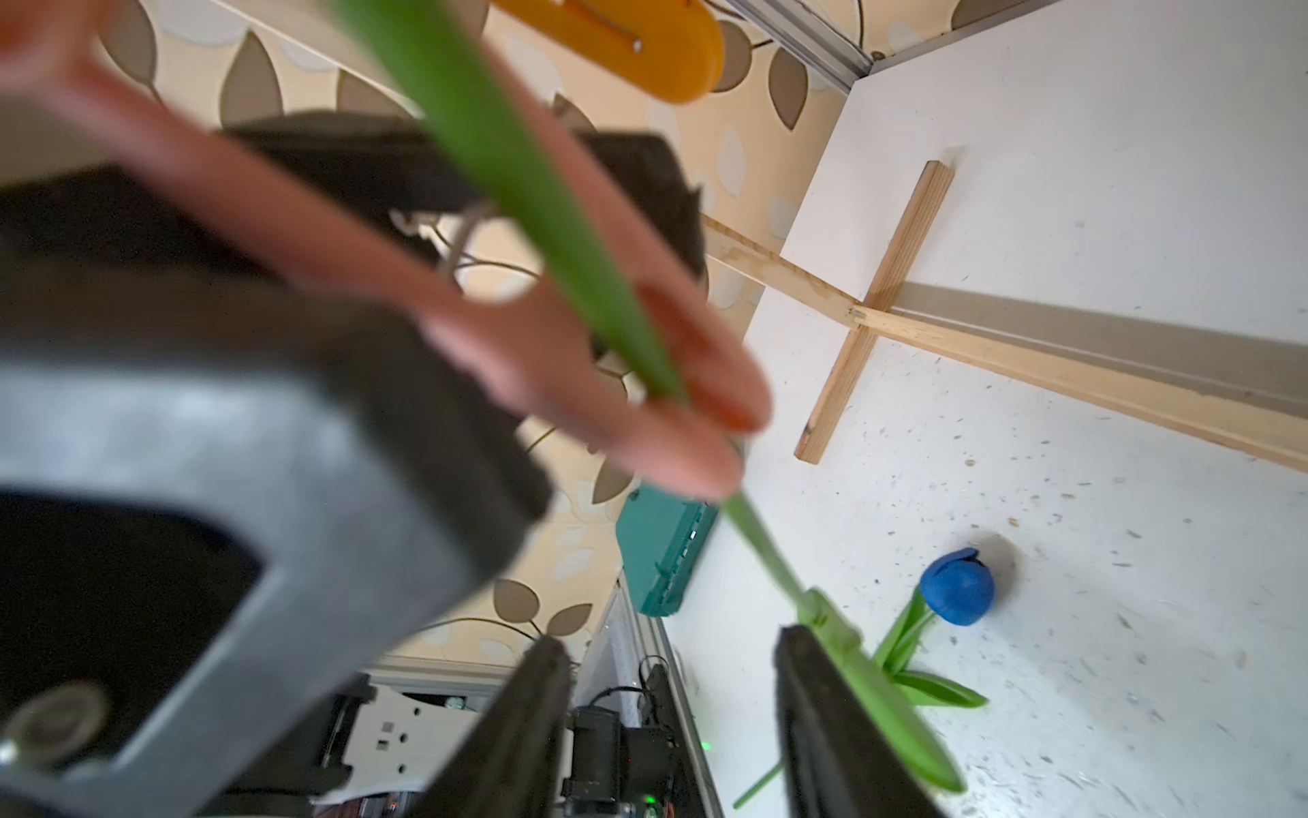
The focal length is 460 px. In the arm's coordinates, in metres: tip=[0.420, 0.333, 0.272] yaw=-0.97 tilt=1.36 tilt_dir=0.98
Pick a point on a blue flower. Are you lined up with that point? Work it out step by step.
Blue flower: pixel (956, 588)
Spot straight below the gripper: (1205, 731)
Offset right in the picture ≈ -0.067 m
Offset up in the picture ≈ 0.070 m
Picture right, in the arm's axes = (cos(yaw), sin(yaw)) = (cos(-0.97), sin(-0.97)) = (0.565, -0.825)
Picture up, in the arm's axes = (-sin(yaw), cos(yaw)) = (0.825, 0.565)
Move = offset right * picture right + offset up * picture up = -0.067 * (0.565, -0.825) + 0.070 * (0.825, 0.565) = (0.020, 0.095) m
New position = tip + move = (0.420, 0.333) + (0.020, 0.095) = (0.440, 0.428) m
Distance to move = sqrt(0.020^2 + 0.095^2) = 0.097 m
Lined up (within 0.02 m)? 0.097 >= 0.02, so no
